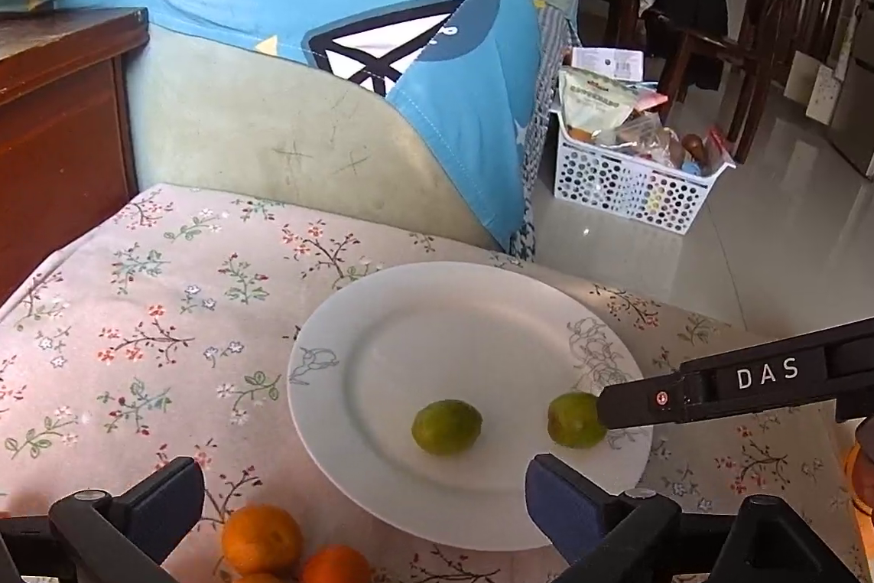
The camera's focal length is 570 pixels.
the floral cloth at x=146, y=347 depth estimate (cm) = 32.8
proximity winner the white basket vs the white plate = white plate
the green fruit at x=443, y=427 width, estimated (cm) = 3.5
